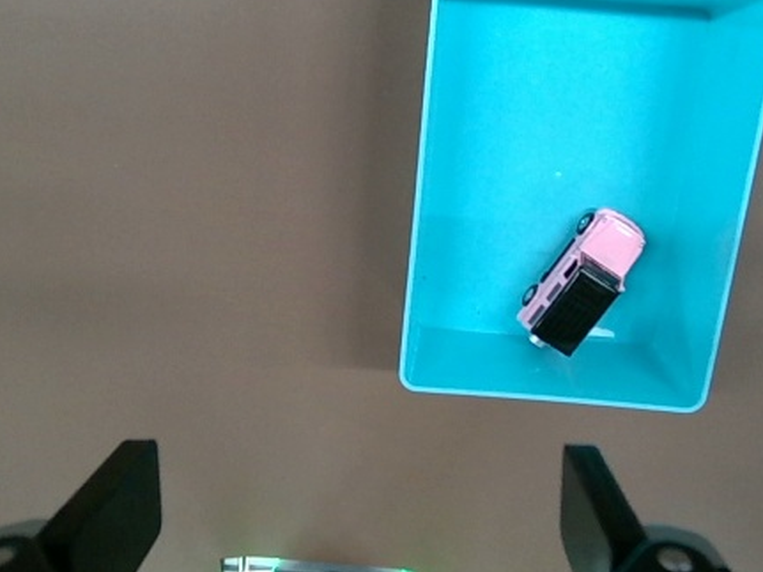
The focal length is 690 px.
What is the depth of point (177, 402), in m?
0.64
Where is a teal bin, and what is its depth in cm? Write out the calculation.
Position in the image: (454, 172)
Endpoints: (417, 172), (749, 202)
Size in the image = √((749 - 417)² + (202 - 172)²) = 333 px
Physical size ≈ 25.6 cm
Distance = focal length · physical size / size in the image = 690 · 25.6 / 333 = 53.0 cm
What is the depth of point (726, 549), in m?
0.66
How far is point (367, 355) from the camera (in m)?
0.62
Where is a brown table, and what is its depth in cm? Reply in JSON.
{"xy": [110, 139], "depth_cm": 58.3}
